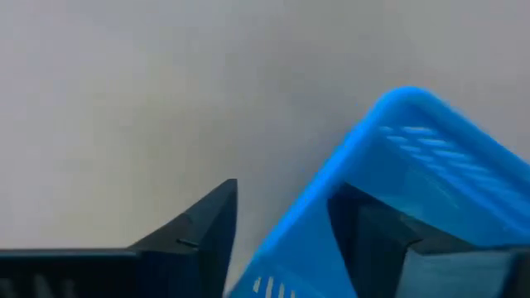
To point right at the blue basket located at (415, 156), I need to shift 54 mm right and 13 mm up.
